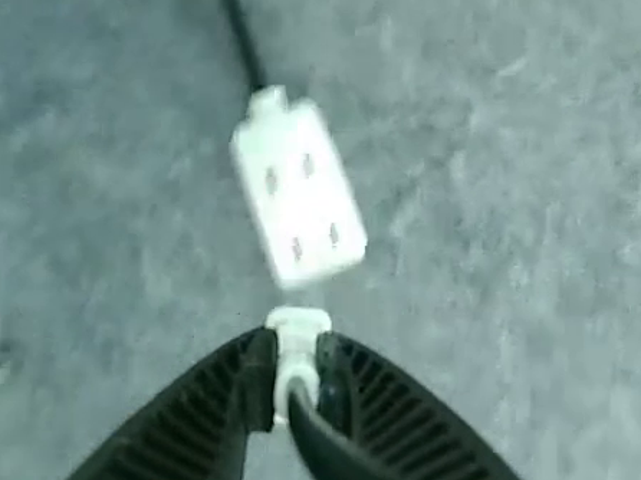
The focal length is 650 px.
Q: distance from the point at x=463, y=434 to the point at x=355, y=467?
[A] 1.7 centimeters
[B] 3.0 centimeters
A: [A] 1.7 centimeters
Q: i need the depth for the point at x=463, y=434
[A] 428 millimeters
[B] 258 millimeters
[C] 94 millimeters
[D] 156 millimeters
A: [C] 94 millimeters
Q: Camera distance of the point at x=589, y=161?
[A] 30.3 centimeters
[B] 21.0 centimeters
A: [B] 21.0 centimeters
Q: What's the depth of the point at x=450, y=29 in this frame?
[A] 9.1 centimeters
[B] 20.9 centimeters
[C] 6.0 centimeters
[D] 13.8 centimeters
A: [B] 20.9 centimeters
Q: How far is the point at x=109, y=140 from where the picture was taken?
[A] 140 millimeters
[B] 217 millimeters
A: [B] 217 millimeters
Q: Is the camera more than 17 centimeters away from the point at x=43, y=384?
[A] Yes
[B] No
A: [A] Yes
